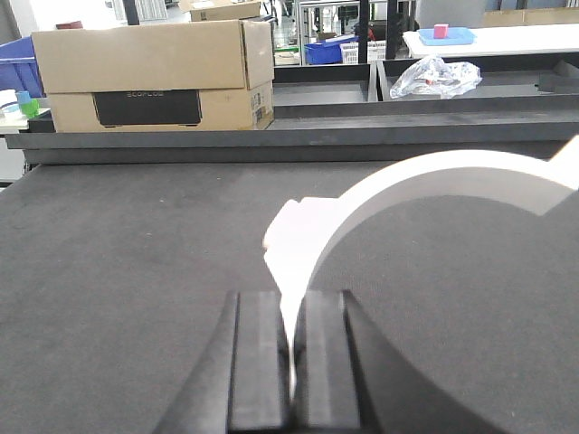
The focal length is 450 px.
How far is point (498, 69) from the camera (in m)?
1.873
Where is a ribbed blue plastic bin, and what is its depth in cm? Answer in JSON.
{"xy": [19, 68], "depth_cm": 172.9}
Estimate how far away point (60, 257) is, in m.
0.752
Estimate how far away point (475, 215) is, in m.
0.753
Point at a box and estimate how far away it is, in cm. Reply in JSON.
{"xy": [133, 77], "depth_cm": 99.8}
